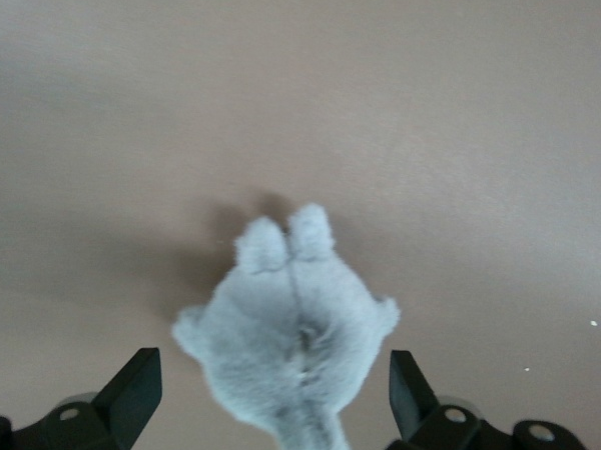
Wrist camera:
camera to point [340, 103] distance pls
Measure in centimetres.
21 centimetres
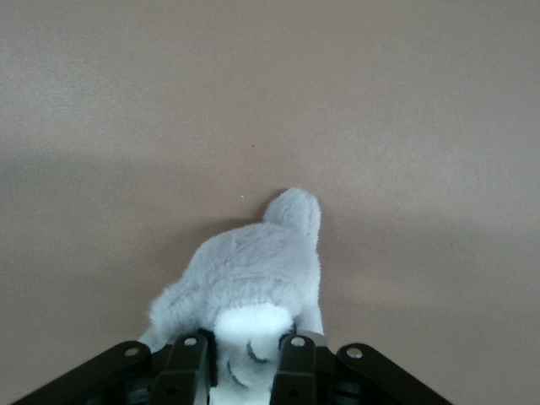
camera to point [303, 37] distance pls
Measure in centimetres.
17 centimetres
